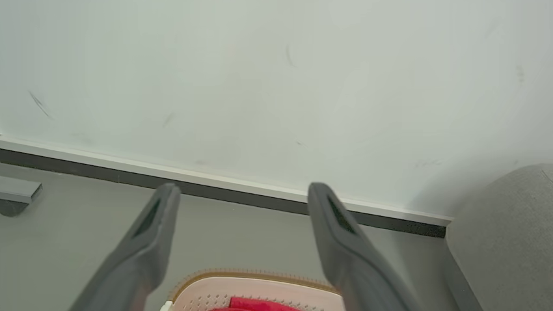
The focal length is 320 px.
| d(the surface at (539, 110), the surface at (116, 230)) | 89.2cm |
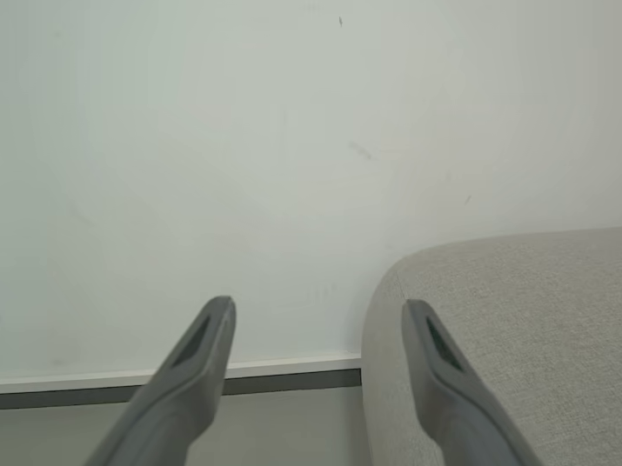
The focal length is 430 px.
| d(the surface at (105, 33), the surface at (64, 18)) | 5.1cm |
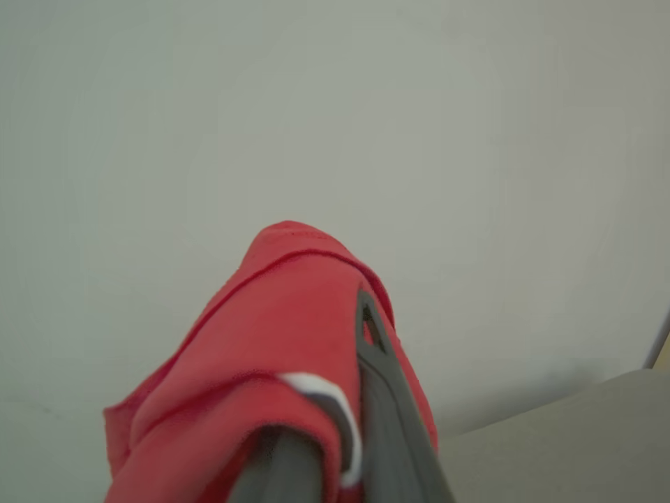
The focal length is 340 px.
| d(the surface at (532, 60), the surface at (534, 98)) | 3.9cm |
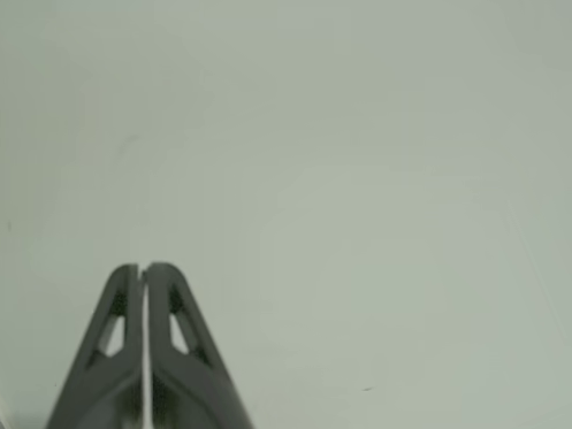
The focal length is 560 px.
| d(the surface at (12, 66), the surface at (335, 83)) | 33.7cm |
